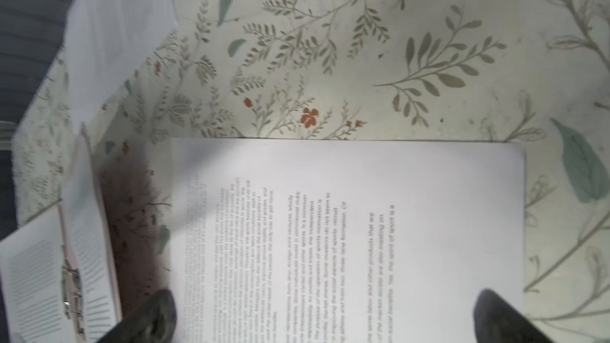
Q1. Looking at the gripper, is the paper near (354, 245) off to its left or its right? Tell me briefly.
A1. Right.

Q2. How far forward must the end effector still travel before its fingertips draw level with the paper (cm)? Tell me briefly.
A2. Something like 7.7 centimetres.

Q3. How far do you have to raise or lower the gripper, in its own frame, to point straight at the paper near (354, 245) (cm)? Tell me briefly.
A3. Go 5.4 centimetres down.

